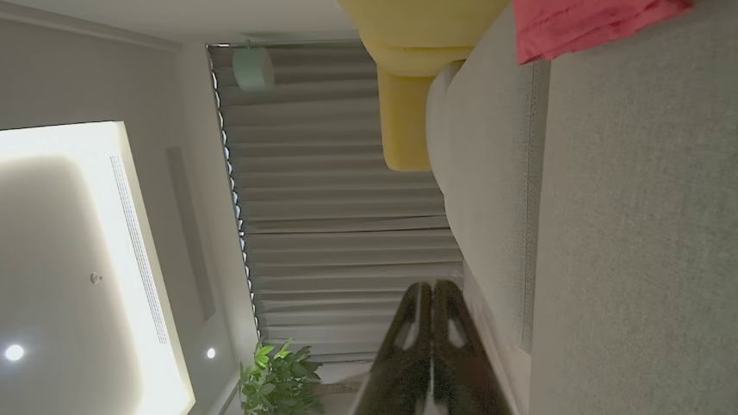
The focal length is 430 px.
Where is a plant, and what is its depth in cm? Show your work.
Pixel: (280, 380)
Endpoints: (240, 397), (314, 390)
Apparent span = sqrt((314 - 240)**2 + (397 - 390)**2) = 74 px
Physical span ~ 57.3 cm
Distance from the camera = focal length * physical span / apparent span = 430 * 57.3 / 74 = 333.0 cm
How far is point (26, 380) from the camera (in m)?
2.091
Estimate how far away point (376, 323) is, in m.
4.035
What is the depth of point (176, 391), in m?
3.240
